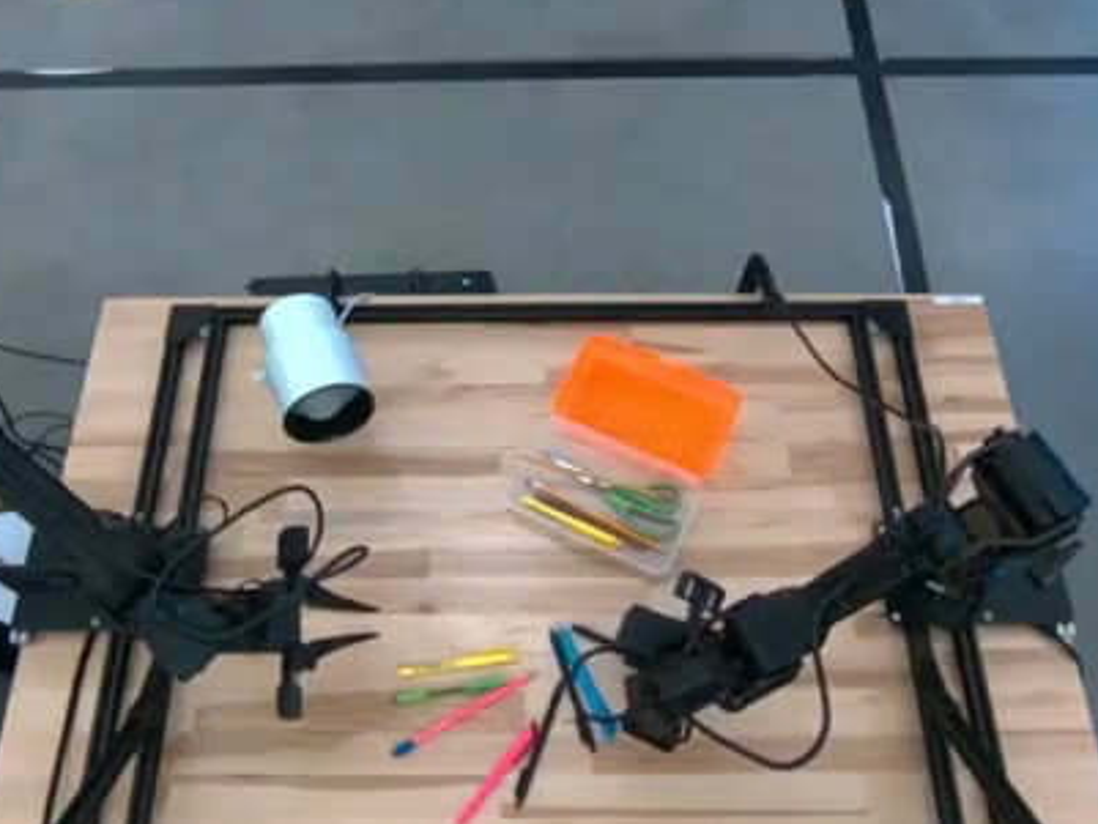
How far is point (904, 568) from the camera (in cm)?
67.7
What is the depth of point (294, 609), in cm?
79.3
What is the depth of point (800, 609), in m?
0.743
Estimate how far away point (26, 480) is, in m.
0.752
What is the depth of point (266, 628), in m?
0.780
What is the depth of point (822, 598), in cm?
72.8
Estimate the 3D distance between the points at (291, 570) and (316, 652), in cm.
8.7
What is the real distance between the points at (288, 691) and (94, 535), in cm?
22.6
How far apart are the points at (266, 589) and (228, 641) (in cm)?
7.0
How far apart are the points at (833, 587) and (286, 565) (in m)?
0.505
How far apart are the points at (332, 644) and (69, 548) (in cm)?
25.3
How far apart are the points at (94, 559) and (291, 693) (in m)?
0.215
